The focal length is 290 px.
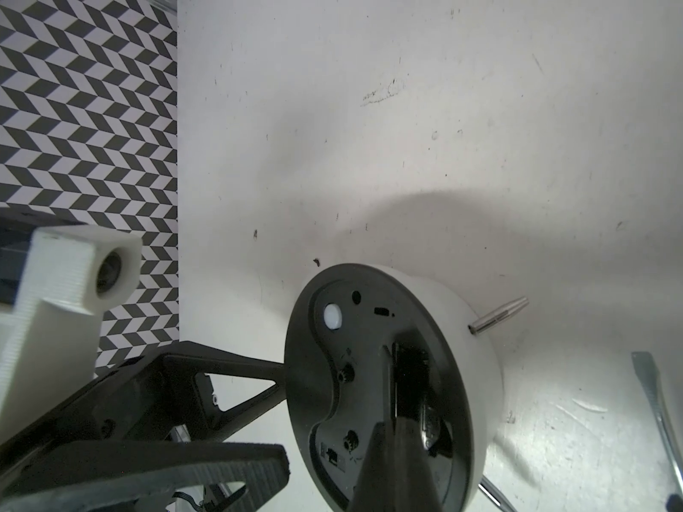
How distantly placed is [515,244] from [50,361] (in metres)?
0.20

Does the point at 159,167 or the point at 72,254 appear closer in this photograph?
the point at 72,254

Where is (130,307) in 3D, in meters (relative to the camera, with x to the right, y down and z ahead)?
(-0.372, 0.087, 0.544)

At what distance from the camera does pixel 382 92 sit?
18.6 centimetres

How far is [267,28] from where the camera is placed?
300mm

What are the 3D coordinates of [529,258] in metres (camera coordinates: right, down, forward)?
(0.084, 0.001, 0.121)

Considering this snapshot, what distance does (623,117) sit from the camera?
9.9cm

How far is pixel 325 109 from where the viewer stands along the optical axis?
22.9 cm

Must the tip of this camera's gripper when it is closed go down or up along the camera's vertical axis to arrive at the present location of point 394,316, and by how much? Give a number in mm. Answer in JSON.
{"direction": "up", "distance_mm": 31}

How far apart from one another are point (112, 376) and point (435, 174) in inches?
7.41

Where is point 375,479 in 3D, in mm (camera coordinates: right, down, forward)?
(8, 49, 66)

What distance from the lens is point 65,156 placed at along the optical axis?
0.47m

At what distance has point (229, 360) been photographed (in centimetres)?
17.6

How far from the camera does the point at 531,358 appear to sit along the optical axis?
120mm

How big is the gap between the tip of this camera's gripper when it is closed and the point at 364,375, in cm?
2.4

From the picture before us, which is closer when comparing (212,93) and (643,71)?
(643,71)

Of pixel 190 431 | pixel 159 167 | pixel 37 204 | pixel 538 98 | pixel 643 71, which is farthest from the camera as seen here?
pixel 159 167

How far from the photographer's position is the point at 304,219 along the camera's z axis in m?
0.25

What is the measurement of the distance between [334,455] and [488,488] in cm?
7.9

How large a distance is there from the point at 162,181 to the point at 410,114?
0.53 m

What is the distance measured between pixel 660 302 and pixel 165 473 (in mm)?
181

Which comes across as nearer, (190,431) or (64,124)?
(190,431)

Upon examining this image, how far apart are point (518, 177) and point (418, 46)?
9.8cm

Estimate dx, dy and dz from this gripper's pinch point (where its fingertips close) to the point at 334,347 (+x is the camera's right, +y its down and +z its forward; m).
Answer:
(-0.012, -0.014, 0.037)

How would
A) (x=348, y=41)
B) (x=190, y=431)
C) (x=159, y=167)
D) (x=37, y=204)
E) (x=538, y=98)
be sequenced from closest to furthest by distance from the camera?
(x=538, y=98)
(x=190, y=431)
(x=348, y=41)
(x=37, y=204)
(x=159, y=167)

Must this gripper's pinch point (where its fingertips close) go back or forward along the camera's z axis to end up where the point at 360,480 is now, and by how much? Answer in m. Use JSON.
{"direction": "back", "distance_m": 0.027}

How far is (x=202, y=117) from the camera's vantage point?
0.43 metres
